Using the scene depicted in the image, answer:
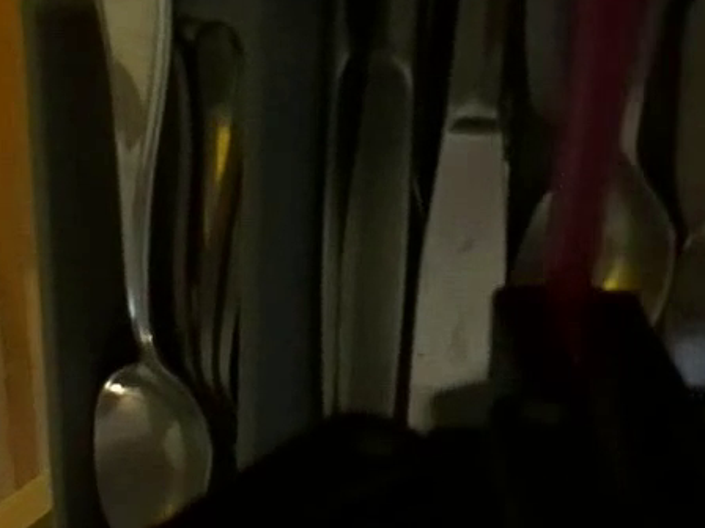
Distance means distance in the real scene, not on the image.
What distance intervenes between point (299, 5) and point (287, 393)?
0.104m

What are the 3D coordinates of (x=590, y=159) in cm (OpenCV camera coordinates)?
(3.0, -1.3, 14.3)

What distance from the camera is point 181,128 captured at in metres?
0.308

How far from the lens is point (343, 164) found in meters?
0.285

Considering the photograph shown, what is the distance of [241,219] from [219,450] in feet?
0.271

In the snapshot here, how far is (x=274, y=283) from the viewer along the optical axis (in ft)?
0.952

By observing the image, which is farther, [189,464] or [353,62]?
[189,464]

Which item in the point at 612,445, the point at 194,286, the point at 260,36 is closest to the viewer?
the point at 612,445

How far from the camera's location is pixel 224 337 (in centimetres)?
31.9

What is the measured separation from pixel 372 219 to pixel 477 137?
37 mm

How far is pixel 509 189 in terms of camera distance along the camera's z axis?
0.273m

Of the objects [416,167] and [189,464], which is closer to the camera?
[416,167]

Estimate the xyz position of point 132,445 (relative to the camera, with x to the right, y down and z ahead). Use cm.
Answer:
(-6.4, 5.3, 33.6)

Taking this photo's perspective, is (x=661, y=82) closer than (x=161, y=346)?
Yes

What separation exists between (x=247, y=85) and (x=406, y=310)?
71 mm

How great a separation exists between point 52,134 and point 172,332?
2.55 inches

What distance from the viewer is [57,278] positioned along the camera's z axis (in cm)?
31.7

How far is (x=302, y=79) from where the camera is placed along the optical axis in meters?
0.272

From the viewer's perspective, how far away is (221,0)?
0.258 m

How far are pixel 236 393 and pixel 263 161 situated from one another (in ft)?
0.256

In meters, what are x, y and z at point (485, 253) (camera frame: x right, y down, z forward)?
(0.032, -0.003, 0.276)

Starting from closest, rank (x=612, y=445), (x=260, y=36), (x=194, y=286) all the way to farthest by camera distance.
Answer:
1. (x=612, y=445)
2. (x=260, y=36)
3. (x=194, y=286)

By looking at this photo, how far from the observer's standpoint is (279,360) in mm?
301
